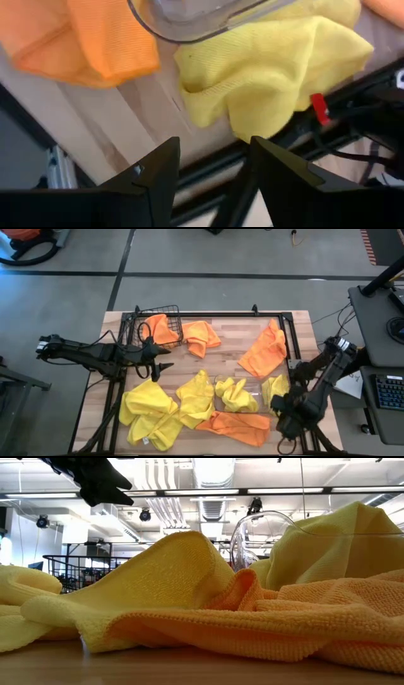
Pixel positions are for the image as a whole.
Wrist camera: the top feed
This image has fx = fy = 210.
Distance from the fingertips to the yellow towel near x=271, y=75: 10.2 centimeters.
